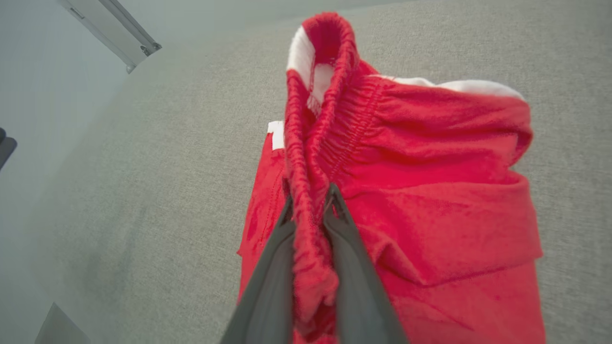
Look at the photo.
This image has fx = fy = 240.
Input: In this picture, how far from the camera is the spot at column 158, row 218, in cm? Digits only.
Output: 24.3
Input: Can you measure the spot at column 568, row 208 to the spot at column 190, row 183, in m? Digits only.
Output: 0.298
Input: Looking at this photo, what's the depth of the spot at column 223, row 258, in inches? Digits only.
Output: 7.7
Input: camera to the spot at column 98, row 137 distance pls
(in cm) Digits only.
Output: 37.7
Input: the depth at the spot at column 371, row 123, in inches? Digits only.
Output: 5.5
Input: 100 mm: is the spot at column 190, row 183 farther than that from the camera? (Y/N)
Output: Y
